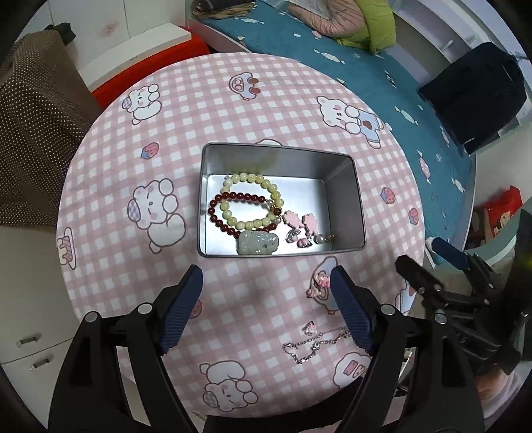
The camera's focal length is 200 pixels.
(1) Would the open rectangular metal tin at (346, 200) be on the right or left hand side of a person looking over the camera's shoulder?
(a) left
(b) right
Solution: (b) right
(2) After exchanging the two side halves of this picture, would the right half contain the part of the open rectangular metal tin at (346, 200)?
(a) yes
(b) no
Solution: (b) no
